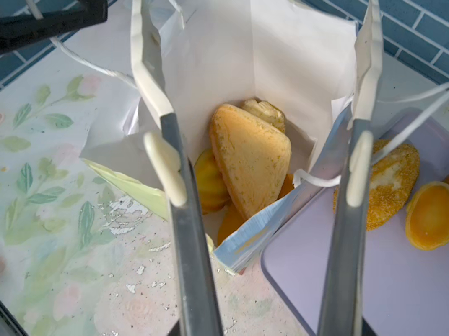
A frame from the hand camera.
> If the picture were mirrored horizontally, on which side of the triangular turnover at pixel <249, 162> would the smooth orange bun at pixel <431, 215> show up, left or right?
left
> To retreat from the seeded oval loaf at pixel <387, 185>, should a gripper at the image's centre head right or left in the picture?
left
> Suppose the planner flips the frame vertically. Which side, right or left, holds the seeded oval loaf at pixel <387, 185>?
right
